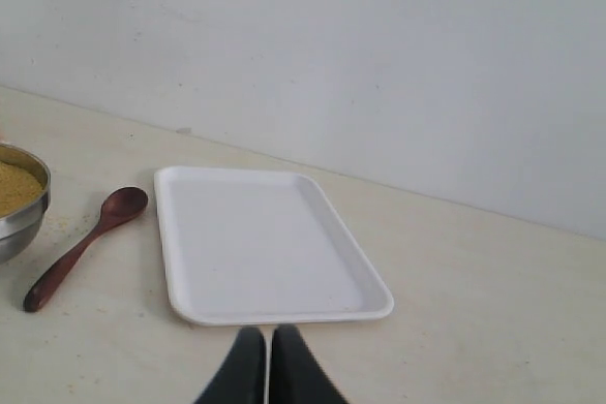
<question>How far is the spoon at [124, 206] from the end effector fingertips? In m, please. Roughly is fine.</question>
<answer>0.41 m</answer>
<question>How far would the fingers have to move in a straight line to touch the tray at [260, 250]? In m, please. Roughly is fine.</question>
<answer>0.38 m</answer>
